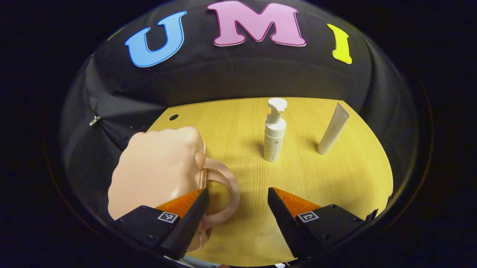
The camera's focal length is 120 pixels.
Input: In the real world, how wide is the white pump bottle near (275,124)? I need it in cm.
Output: Around 4.1 centimetres across.
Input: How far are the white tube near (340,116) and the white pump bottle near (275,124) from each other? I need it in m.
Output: They're about 0.157 metres apart.
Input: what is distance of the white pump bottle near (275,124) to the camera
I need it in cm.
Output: Its depth is about 23.1 centimetres.
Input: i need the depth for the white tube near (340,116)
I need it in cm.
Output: 19.5 centimetres.
